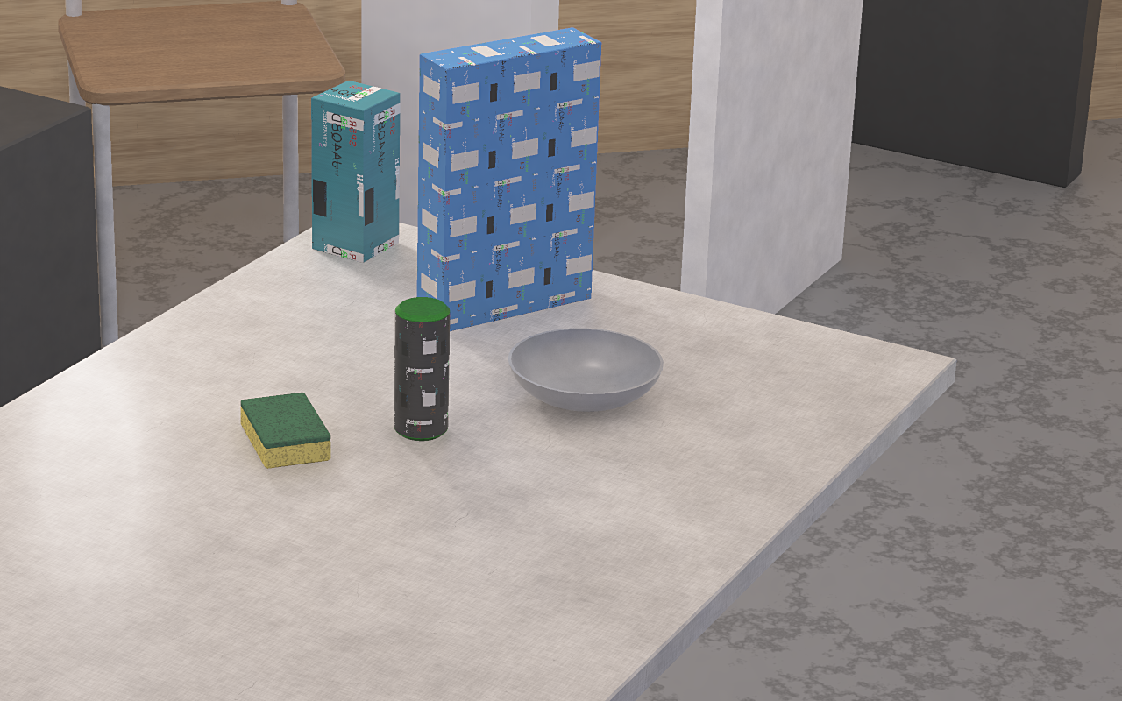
**what depth is the can at (422, 368) at
a. 0.56m
b. 2.67m
c. 1.22m**
b

**Give me the range from the camera to the sponge at (285, 430).
a. 0.36m
b. 1.36m
c. 0.70m
d. 2.65m**
d

**Please report the distance between the lens and the surface at (422, 361).
a. 9.63m
b. 5.06m
c. 2.66m**
c

